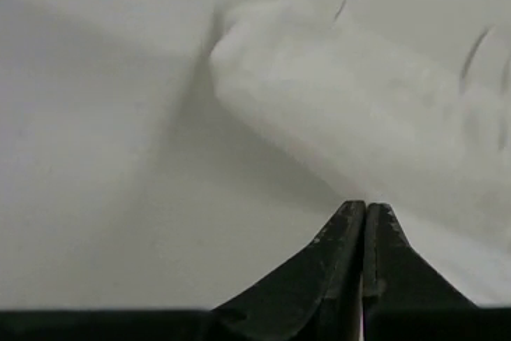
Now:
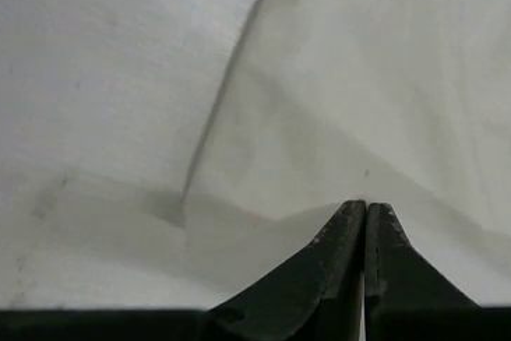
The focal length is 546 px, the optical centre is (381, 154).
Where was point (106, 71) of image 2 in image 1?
[32, 229]
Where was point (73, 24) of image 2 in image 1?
[7, 206]
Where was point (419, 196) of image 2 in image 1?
hidden
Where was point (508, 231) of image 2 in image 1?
hidden
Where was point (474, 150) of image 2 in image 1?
hidden
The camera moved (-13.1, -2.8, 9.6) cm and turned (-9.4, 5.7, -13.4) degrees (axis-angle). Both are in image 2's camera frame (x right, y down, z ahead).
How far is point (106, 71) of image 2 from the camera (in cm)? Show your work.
In image 1: (32, 229)
Lens distortion: small
Without the rotation = (32, 229) rotated by (9.4, -5.7, 13.4) degrees = (-49, 46)
Shift in x = -49 - 106 = -155 px
Pixels from centre = -49 - 381 = -430 px
Depth = (focal length × move right - pixels from centre × move ahead) / shift = (546 × (-13.1) - (-430) × 9.6) / (-155) = (-7152.6 - (-4128)) / (-155) = -3024.6 / (-155) = 19.5 cm
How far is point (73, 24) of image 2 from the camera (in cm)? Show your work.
In image 1: (7, 206)
Lens distortion: too large to triangulate
Depth ≈ 18.2 cm
